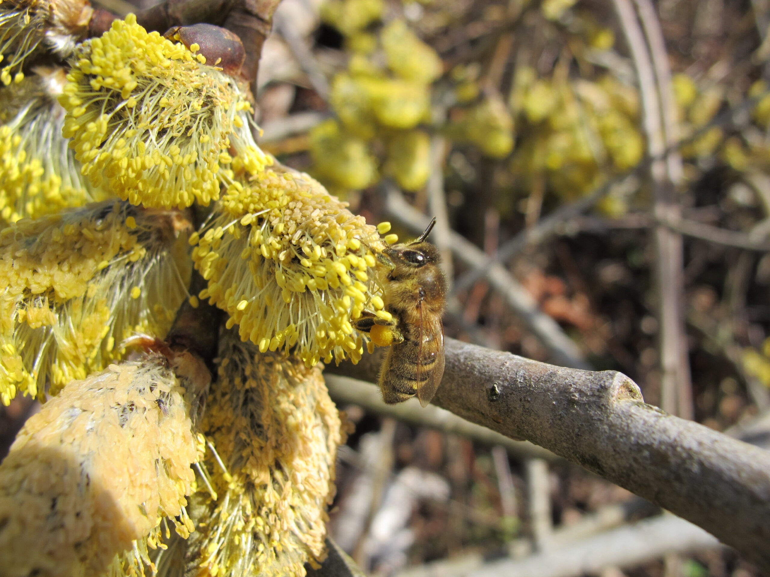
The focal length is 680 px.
Question: Before I go further, how long is the honey bee, in mm? Tell me briefly.
Answer: Probably 15 mm.

Question: Planning a pinch grasp on the yellow willow catkin located at <156, 119>: how wide is it, in mm? Tell me briefly.
Answer: The yellow willow catkin located at <156, 119>: about 16 mm.

Question: To pick up the fuzzy catkin located at <290, 265>, how wide is it across, in mm? Tell me briefly.
Answer: 16 mm

